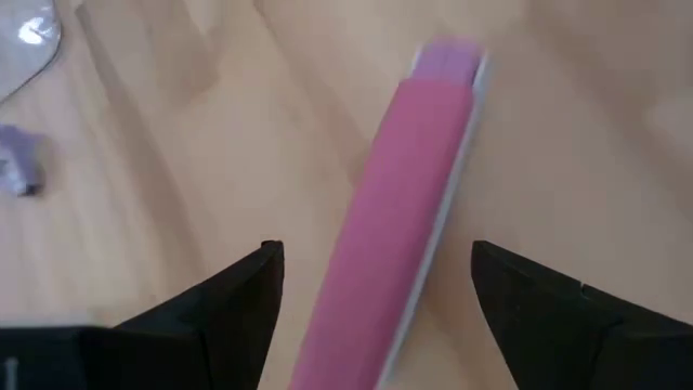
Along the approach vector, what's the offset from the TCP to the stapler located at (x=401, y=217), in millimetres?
23 mm.
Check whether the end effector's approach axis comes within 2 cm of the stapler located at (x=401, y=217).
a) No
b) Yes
b
